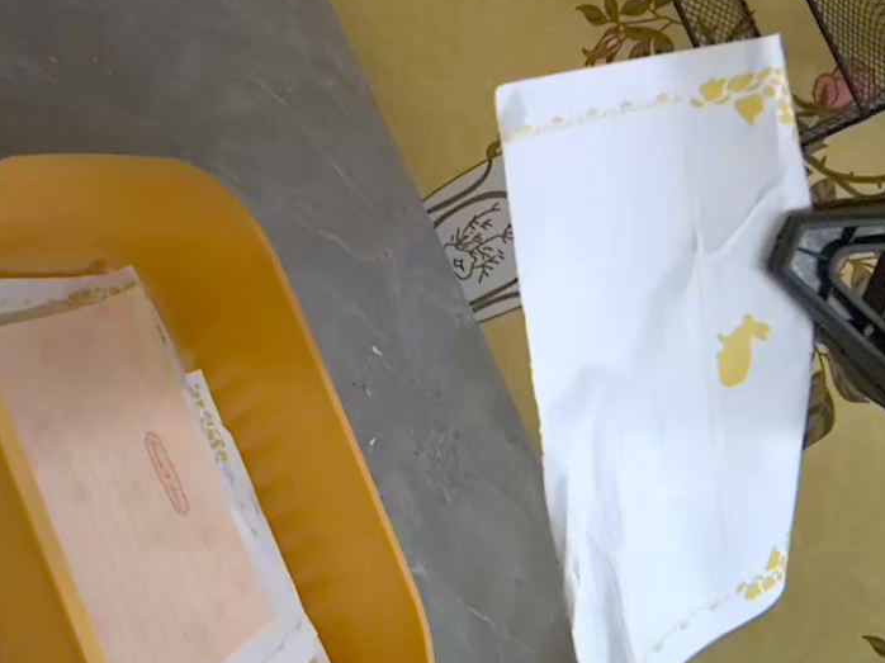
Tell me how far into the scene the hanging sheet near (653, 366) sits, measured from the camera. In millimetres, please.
195 millimetres.

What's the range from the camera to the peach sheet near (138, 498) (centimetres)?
32.0 centimetres.

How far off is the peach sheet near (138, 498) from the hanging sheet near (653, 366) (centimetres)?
20.7 centimetres.

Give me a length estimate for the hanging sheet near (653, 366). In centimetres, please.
13.6 centimetres.

